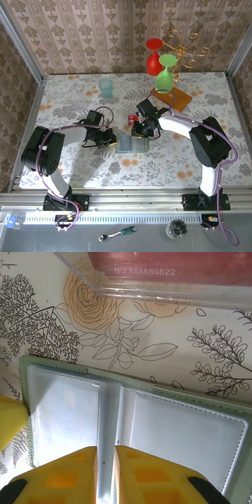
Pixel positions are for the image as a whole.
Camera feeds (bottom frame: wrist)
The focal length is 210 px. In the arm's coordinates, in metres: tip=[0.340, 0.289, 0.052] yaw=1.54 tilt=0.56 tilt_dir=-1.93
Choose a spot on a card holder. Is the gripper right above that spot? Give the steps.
Card holder: pixel (181, 430)
Where the gripper would land: (133, 426)
Error right in the picture ≈ 0.026 m
Error up in the picture ≈ 0.004 m
Picture right, in the arm's axes = (cos(yaw), sin(yaw)) = (cos(1.54), sin(1.54)) = (0.031, 1.000)
Picture up, in the arm's axes = (-sin(yaw), cos(yaw)) = (-1.000, 0.031)
Move = error right × picture right + error up × picture up = 0.026 × (0.031, 1.000) + 0.004 × (-1.000, 0.031) = (-0.003, 0.026) m
New position = tip + move = (0.340, 0.289) + (-0.003, 0.026) = (0.337, 0.315) m
Distance to move = √((-0.003)² + 0.026²) = 0.026 m
Lined up (within 0.02 m)? 0.026 ≥ 0.02, so no
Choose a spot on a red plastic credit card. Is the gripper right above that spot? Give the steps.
Red plastic credit card: pixel (181, 268)
Where the gripper would land: (133, 426)
Error right in the picture ≈ 0.021 m
Error up in the picture ≈ 0.081 m
Picture right, in the arm's axes = (cos(yaw), sin(yaw)) = (cos(1.54), sin(1.54)) = (0.031, 1.000)
Picture up, in the arm's axes = (-sin(yaw), cos(yaw)) = (-1.000, 0.031)
Move = error right × picture right + error up × picture up = 0.021 × (0.031, 1.000) + 0.081 × (-1.000, 0.031) = (-0.080, 0.024) m
New position = tip + move = (0.340, 0.289) + (-0.080, 0.024) = (0.260, 0.313) m
Distance to move = √((-0.080)² + 0.024²) = 0.084 m
Lined up (within 0.02 m)? 0.084 ≥ 0.02, so no
